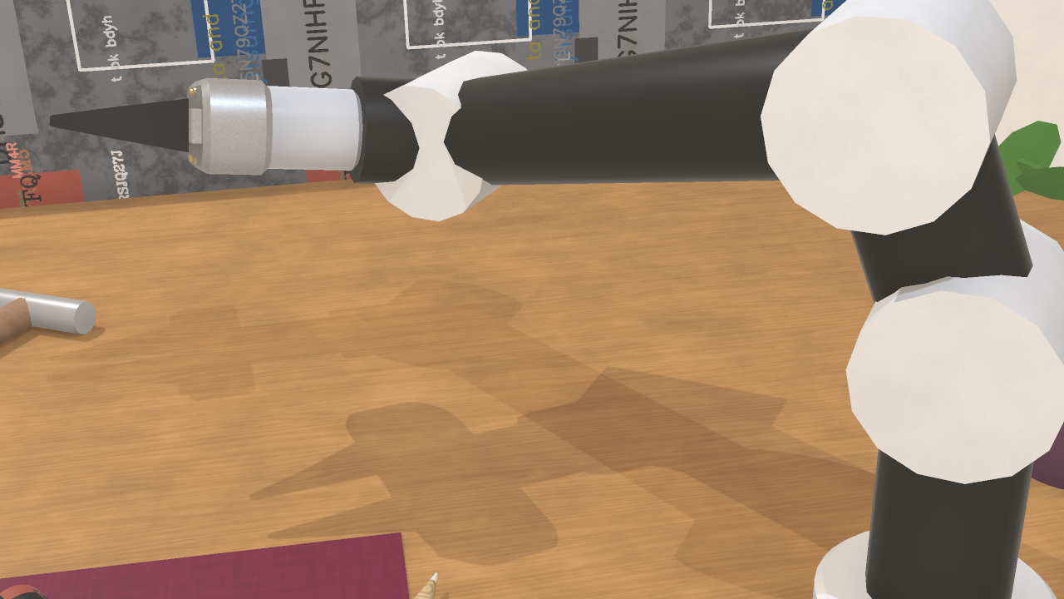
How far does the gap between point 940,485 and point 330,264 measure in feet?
2.22

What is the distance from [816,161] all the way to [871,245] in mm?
53

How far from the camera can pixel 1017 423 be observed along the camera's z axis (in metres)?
0.53

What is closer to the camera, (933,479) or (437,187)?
(933,479)

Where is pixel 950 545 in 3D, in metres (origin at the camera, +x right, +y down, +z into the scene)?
(0.194, 0.114, 0.584)

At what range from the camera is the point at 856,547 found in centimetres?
66.9

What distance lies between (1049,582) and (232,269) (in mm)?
725

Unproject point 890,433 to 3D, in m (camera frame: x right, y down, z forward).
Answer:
(0.159, 0.059, 0.558)

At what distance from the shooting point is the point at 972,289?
20.60 inches

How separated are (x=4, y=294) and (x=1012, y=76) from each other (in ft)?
2.61

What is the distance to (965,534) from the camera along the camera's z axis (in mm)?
581

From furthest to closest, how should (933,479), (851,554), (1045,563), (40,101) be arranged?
1. (40,101)
2. (1045,563)
3. (851,554)
4. (933,479)

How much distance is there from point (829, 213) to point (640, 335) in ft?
1.51

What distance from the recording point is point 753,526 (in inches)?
29.51

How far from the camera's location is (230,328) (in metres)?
1.01

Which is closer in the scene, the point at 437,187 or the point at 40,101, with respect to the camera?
the point at 437,187

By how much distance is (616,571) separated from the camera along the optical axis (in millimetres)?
713

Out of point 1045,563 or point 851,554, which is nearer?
point 851,554

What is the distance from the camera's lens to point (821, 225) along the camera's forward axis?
1189 mm

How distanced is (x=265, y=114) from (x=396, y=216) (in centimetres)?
49.8

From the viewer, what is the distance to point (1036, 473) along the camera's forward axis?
784mm

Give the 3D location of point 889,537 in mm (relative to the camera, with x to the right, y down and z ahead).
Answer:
(171, 114, 605)

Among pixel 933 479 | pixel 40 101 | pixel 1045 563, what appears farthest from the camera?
pixel 40 101
